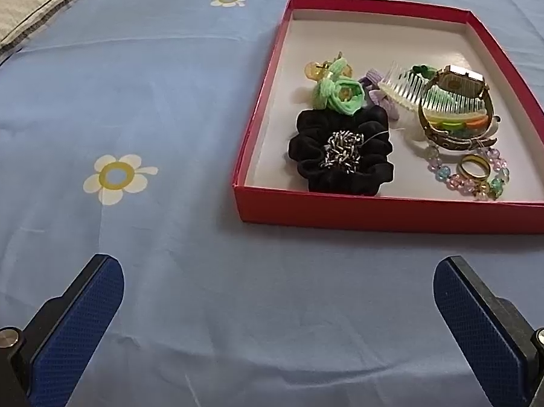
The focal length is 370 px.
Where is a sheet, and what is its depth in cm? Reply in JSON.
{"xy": [277, 377], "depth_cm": 14.2}
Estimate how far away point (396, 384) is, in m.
0.134
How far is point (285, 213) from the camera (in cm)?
19.3
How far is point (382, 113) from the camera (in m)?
0.247
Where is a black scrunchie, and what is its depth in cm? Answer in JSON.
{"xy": [314, 124], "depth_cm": 24.0}
